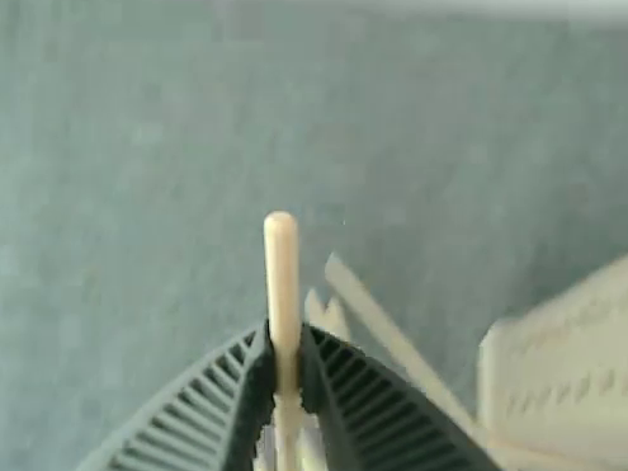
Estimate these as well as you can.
Of the spot at <176, 193> and the spot at <437, 39>, the more remote from the camera is the spot at <437, 39>.
The spot at <574, 293> lies at roughly 26.8 centimeters from the camera.
The camera is separated from the spot at <283, 344> by 12.2 centimeters.
The range from the camera to the spot at <585, 202> is 37.0 centimeters.
By my estimate, the spot at <174, 147> is 34.5 centimeters from the camera.
The spot at <563, 462> is at a depth of 30.9 centimeters.
